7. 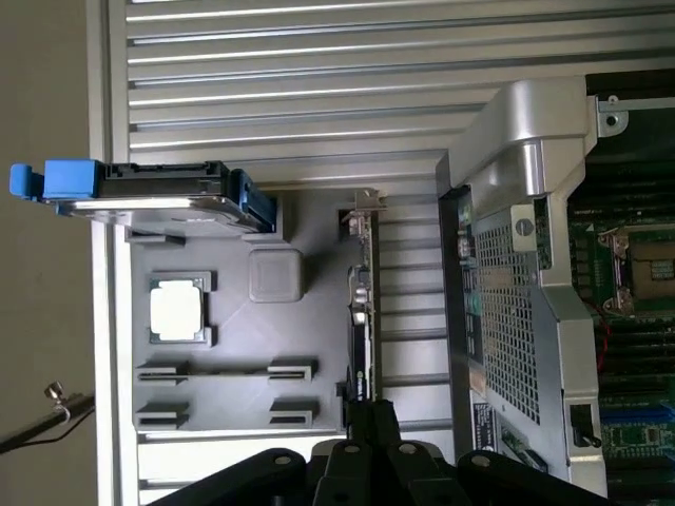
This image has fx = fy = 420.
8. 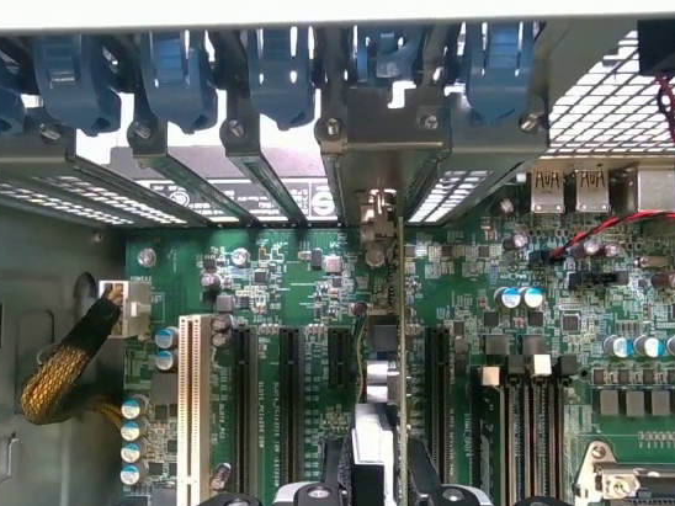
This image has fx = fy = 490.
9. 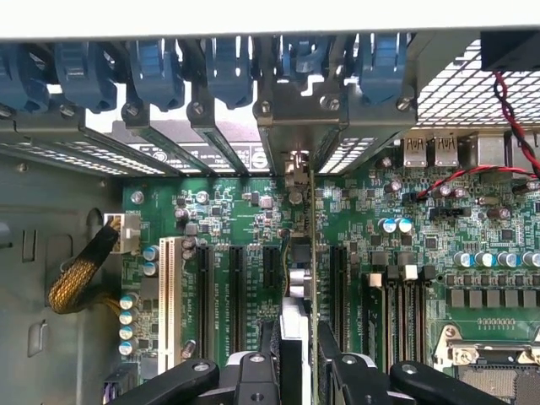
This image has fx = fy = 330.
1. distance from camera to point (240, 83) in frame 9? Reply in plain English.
Close to 8.8 cm.
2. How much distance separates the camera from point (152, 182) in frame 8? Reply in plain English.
Approximately 13.6 cm.
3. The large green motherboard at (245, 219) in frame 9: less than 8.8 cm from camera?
no
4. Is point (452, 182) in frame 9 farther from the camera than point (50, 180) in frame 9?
yes
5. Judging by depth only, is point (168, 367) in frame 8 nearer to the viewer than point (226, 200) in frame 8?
no
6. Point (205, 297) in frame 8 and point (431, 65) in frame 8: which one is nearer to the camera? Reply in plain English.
Looks like point (431, 65) in frame 8.
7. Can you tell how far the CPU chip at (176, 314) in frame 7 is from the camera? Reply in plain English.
Somewhere near 34.9 cm.
